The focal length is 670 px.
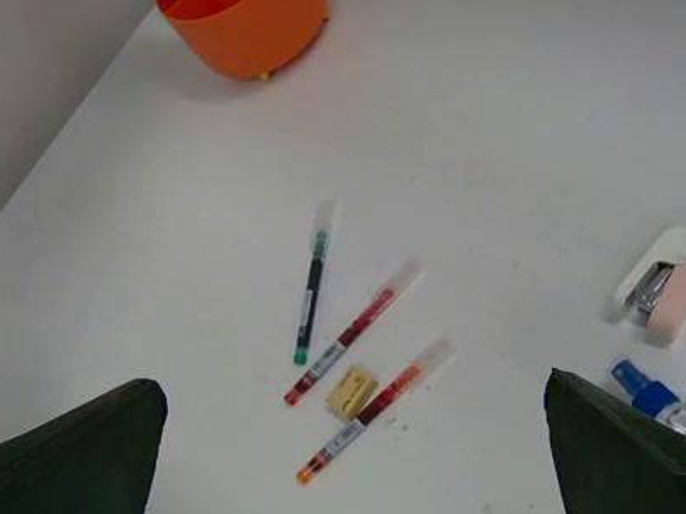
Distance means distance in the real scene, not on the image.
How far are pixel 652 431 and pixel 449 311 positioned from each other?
0.372 metres

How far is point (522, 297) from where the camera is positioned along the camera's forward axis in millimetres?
454

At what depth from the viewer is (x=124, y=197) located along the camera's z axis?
0.684 metres

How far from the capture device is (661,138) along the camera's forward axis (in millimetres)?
469

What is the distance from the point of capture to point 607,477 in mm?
106

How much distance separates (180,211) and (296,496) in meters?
0.303

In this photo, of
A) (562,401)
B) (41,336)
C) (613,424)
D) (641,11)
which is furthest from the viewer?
(41,336)

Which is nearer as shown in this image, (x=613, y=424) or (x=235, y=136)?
(x=613, y=424)

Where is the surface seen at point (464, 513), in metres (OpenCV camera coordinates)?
(0.075, 0.158, 0.401)

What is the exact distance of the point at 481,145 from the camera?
0.532m

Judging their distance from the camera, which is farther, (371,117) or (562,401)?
(371,117)

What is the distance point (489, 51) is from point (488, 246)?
0.192 meters

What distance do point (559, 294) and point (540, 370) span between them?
2.18 inches

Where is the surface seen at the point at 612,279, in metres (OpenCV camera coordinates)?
(0.178, 0.015, 0.434)

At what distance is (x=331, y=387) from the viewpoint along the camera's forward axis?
1.580 ft

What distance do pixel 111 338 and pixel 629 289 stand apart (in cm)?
43.0

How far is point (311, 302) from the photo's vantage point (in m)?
0.520

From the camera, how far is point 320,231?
553 millimetres

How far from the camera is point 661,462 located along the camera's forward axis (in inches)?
3.45

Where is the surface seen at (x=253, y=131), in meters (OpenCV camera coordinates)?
(-0.084, -0.118, 0.651)

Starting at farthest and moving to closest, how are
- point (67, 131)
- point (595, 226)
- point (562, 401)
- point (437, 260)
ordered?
point (67, 131) > point (437, 260) > point (595, 226) > point (562, 401)

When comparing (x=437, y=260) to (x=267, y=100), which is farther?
(x=267, y=100)

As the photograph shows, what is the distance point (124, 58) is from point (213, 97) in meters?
0.175
